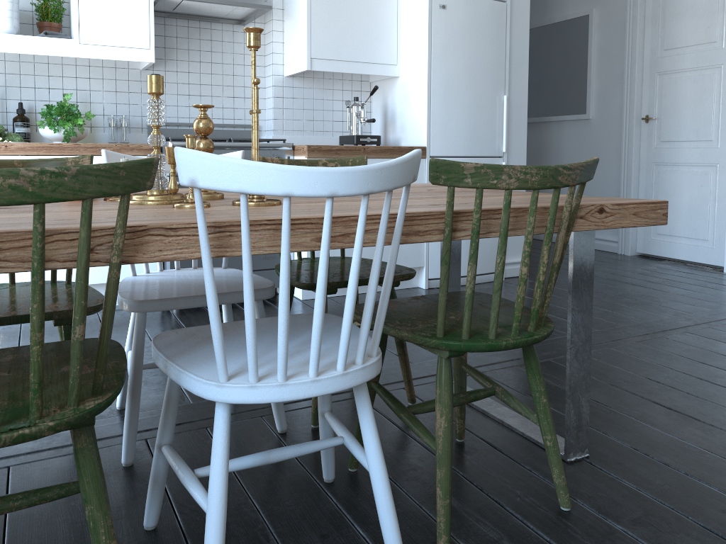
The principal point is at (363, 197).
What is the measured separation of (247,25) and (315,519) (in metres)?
3.31

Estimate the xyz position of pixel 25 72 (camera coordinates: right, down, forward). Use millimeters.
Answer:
(-1897, -703, 3505)

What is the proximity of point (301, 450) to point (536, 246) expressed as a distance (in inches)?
182

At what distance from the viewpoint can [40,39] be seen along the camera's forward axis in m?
3.20

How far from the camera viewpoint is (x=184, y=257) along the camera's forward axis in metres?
1.03

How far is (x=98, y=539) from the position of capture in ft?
3.26

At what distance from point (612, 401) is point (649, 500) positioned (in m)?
0.63

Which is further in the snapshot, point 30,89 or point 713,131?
point 713,131

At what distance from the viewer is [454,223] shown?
1.28 metres

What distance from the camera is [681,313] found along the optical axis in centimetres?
330

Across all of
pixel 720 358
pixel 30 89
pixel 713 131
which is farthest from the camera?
pixel 713 131

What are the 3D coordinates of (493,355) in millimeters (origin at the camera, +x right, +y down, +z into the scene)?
(535, 651, 2566)

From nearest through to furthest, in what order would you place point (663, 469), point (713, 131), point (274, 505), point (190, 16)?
point (274, 505), point (663, 469), point (190, 16), point (713, 131)

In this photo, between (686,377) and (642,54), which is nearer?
(686,377)

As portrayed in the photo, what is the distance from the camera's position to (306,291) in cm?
355

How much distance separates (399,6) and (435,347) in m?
3.09

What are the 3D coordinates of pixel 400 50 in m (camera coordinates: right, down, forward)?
(0.24, -0.95, 4.02)

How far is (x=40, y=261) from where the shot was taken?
86 centimetres

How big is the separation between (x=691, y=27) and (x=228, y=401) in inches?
190

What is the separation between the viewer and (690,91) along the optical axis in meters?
4.73

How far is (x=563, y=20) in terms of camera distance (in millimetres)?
5742

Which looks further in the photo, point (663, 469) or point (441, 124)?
point (441, 124)

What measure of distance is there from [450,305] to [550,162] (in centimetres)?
466
